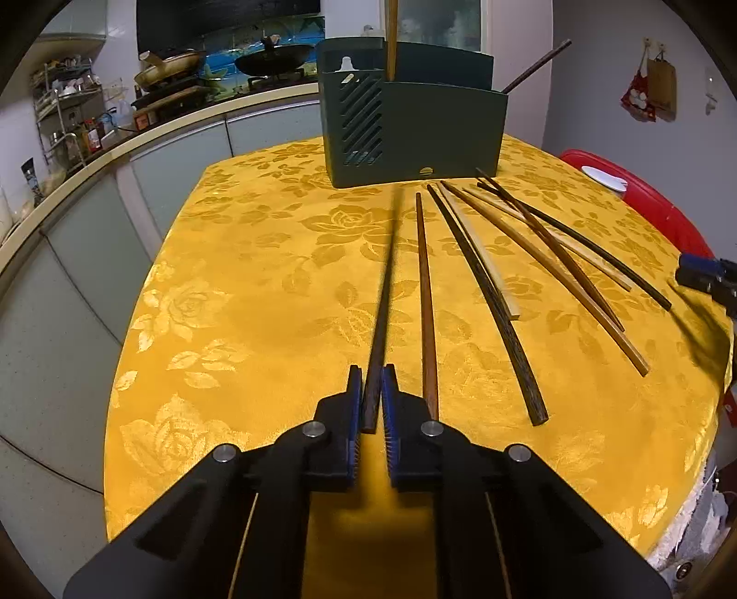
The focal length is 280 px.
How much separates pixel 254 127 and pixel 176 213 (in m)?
0.413

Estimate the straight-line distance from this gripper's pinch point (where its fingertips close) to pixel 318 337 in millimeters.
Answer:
38

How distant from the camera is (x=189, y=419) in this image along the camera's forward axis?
11.6 centimetres

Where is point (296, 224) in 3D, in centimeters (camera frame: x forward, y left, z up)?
(23.5, 6.1, 7.1)

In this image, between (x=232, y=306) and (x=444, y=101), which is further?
(x=444, y=101)

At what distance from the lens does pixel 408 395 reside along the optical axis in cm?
9.5

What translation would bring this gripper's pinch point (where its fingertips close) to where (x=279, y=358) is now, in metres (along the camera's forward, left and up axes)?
(0.012, 0.046, 0.007)

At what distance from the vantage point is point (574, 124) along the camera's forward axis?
4.449ft

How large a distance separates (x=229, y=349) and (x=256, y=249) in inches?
3.82

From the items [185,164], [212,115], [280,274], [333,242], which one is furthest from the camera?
[185,164]

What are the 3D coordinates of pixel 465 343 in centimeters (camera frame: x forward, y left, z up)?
(14.4, -5.2, -2.0)

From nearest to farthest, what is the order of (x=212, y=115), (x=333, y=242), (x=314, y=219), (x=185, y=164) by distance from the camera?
(x=333, y=242) → (x=314, y=219) → (x=212, y=115) → (x=185, y=164)

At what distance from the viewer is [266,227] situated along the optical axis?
0.772 feet

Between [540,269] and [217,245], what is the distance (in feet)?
0.873

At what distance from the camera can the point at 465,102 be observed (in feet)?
0.763

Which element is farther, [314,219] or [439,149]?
[439,149]

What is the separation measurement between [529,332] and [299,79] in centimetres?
124.0

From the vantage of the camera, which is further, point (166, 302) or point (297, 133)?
point (297, 133)

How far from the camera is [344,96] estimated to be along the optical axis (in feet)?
0.696

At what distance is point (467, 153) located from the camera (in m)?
0.283

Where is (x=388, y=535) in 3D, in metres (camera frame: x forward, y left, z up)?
(0.083, -0.008, -0.088)

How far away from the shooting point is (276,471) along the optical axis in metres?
0.058

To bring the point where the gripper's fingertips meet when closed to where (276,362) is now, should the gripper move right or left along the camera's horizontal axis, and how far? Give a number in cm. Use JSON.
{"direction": "left", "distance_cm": 4.7}

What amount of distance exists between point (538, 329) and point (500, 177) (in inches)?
10.08

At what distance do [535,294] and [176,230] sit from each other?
344 millimetres

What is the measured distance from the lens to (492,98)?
23.0cm

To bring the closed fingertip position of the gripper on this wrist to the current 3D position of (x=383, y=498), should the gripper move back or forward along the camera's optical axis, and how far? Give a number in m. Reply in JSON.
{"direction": "back", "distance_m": 0.036}
